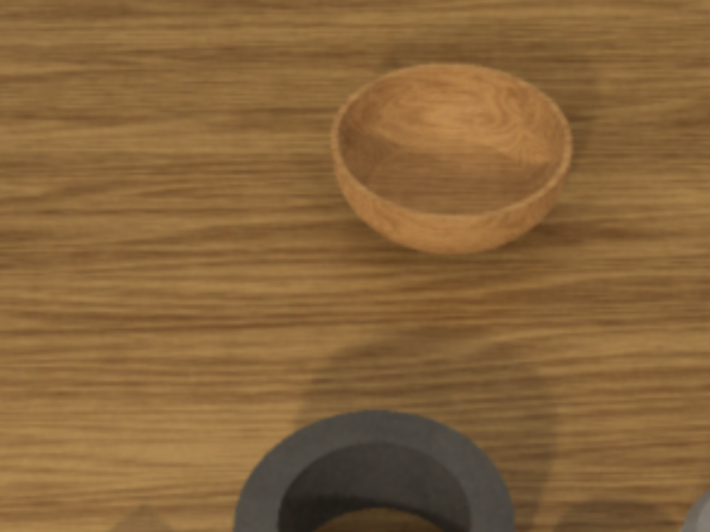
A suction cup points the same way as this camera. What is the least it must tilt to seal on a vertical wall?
about 45°
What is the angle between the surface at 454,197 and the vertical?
about 90°
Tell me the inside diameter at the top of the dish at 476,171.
about 0.117 m
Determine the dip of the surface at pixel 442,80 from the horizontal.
about 84°
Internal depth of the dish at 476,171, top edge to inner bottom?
about 0.037 m
